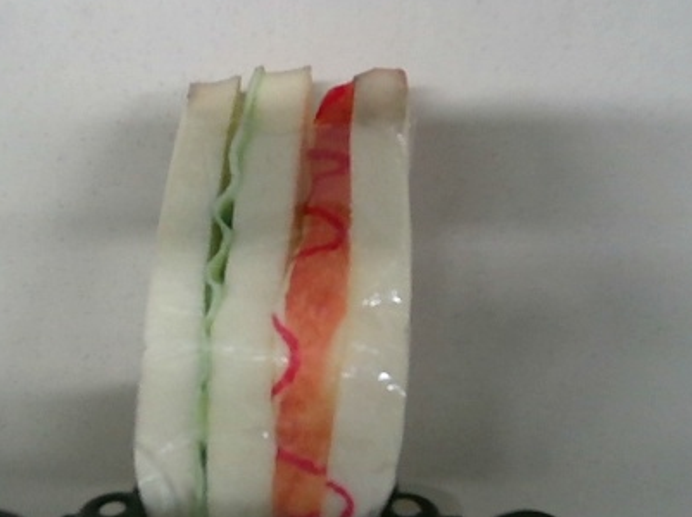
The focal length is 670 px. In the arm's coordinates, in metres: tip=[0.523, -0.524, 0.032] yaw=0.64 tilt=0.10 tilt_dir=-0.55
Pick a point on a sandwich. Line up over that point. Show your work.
Sandwich: at (275, 333)
Spot straight below the gripper: (283, 395)
Gap right in the picture: about 0.001 m
Gap up in the picture: about 0.049 m
Picture right, in the arm's axes = (cos(yaw), sin(yaw)) = (cos(0.64), sin(0.64)) = (0.802, 0.597)
Picture up, in the arm's axes = (-sin(yaw), cos(yaw)) = (-0.597, 0.802)
Move = gap right * picture right + gap up * picture up = 0.001 * (0.802, 0.597) + 0.049 * (-0.597, 0.802) = (-0.028, 0.040) m
Goal = tip + move = (0.523, -0.524) + (-0.028, 0.040) = (0.495, -0.484) m
Distance to move = sqrt((-0.028)^2 + 0.040^2) = 0.049 m
Lined up already (within 0.02 m)? 0.049 >= 0.02, so no
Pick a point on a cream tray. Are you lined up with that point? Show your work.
Cream tray: at (637, 245)
Spot straight below the gripper: (283, 395)
Gap right in the picture: about 0.097 m
Gap up in the picture: about 0.044 m
Picture right, in the arm's axes = (cos(yaw), sin(yaw)) = (cos(0.64), sin(0.64)) = (0.802, 0.597)
Picture up, in the arm's axes = (-sin(yaw), cos(yaw)) = (-0.597, 0.802)
Move = gap right * picture right + gap up * picture up = 0.097 * (0.802, 0.597) + 0.044 * (-0.597, 0.802) = (0.052, 0.093) m
Goal = tip + move = (0.523, -0.524) + (0.052, 0.093) = (0.575, -0.431) m
Distance to move = sqrt(0.052^2 + 0.093^2) = 0.107 m
Lined up (within 0.02 m)? 0.107 >= 0.02, so no
